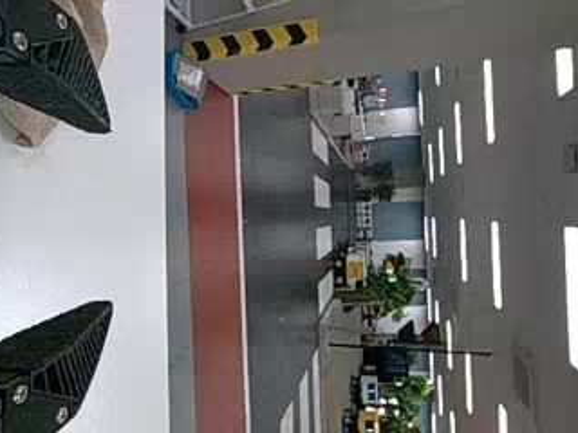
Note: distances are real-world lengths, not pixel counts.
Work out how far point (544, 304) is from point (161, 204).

Approximately 4.83 meters.

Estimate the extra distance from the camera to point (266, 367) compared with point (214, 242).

Estimated 1.09 meters.

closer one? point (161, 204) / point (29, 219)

Point (29, 219) sits closer.

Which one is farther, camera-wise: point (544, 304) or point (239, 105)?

Point (544, 304) is deeper.

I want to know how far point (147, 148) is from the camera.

It's roughly 0.50 meters from the lens.

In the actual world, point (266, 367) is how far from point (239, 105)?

Close to 2.42 meters.

